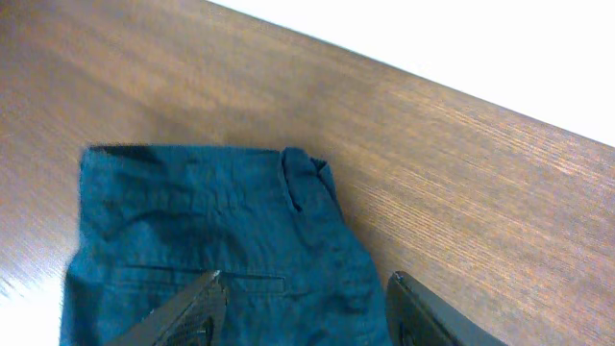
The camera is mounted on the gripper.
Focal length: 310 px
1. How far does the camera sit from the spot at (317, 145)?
Maybe 30.6 cm.
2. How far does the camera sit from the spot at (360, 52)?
Maybe 31.8 cm.
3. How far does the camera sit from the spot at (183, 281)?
Maybe 24.4 cm.
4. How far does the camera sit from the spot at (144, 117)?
Maybe 36.4 cm.
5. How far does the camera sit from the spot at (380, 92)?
Maybe 30.5 cm.
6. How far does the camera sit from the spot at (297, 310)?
Maybe 23.6 cm.
